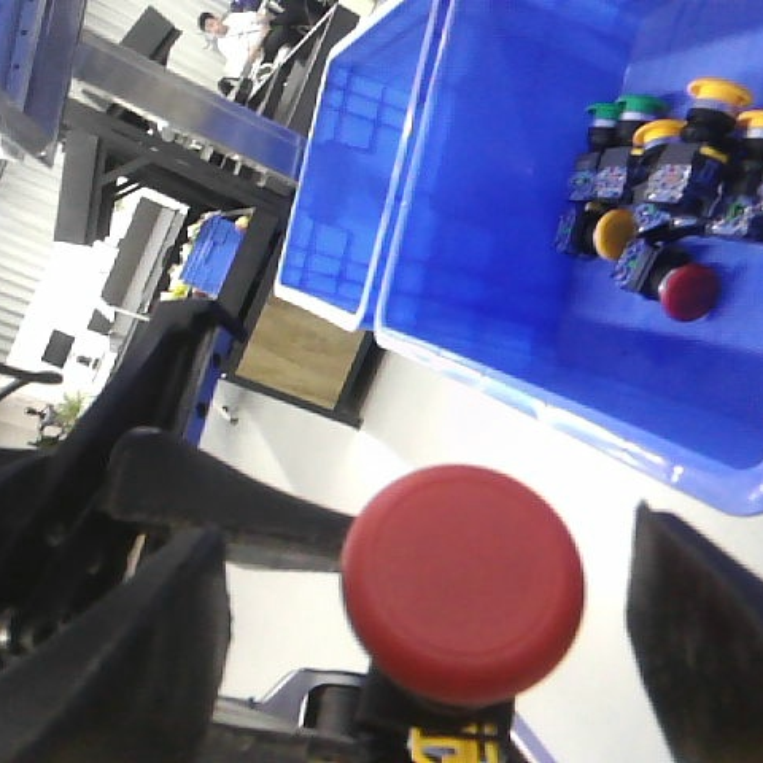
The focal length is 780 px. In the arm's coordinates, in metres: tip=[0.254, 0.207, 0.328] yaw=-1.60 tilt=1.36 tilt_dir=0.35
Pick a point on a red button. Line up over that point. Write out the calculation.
Red button: pixel (464, 587)
Going straight down, the gripper lands at: (490, 593)
Offset right in the picture ≈ -0.003 m
Offset up in the picture ≈ 0.002 m
Picture right, in the arm's axes = (cos(yaw), sin(yaw)) = (cos(-1.60), sin(-1.60)) = (-0.029, -1.000)
Picture up, in the arm's axes = (-sin(yaw), cos(yaw)) = (1.000, -0.029)
Move = offset right · picture right + offset up · picture up = -0.003 · (-0.029, -1.000) + 0.002 · (1.000, -0.029) = (0.002, 0.003) m
Goal = tip + move = (0.254, 0.207) + (0.002, 0.003) = (0.256, 0.210) m
Length of the move = √(0.002² + 0.003²) = 0.004 m
Lined up to begin with (within 0.02 m)? 0.004 < 0.02, so yes
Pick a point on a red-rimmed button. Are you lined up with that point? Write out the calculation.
Red-rimmed button: pixel (690, 290)
Going straight down, the gripper lands at: (490, 593)
Offset right in the picture ≈ -0.095 m, after correcting for the viewing angle (in raw pixels, the point is right of the landing spot)
Offset up in the picture ≈ 0.309 m
Picture right, in the arm's axes = (cos(yaw), sin(yaw)) = (cos(-1.60), sin(-1.60)) = (-0.029, -1.000)
Picture up, in the arm's axes = (-sin(yaw), cos(yaw)) = (1.000, -0.029)
Move = offset right · picture right + offset up · picture up = -0.095 · (-0.029, -1.000) + 0.309 · (1.000, -0.029) = (0.312, 0.086) m
Goal = tip + move = (0.254, 0.207) + (0.312, 0.086) = (0.566, 0.293) m
Length of the move = √(0.312² + 0.086²) = 0.324 m
Lined up (within 0.02 m)? 0.324 ≥ 0.02, so no
